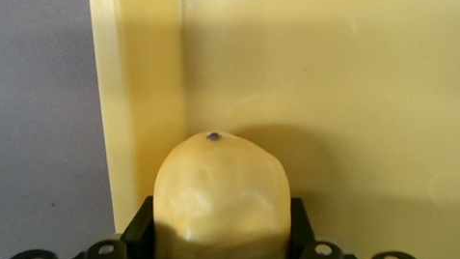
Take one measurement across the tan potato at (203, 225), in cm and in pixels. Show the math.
Real span: about 4.6 cm
Edge pixels: (155, 224), (289, 228)
Span in pixels = sqrt((289 - 155)^2 + (228 - 224)^2) = 134 px
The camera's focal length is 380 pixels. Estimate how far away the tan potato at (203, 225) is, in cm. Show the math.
Distance from the camera = focal length * real span / span in pixels = 380 * 4.6 / 134 = 13.0 cm
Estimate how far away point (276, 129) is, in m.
0.173
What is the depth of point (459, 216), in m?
0.153
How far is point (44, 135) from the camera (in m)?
0.225
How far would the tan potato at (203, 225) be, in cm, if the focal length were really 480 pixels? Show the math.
Distance from the camera = focal length * real span / span in pixels = 480 * 4.6 / 134 = 16.5 cm
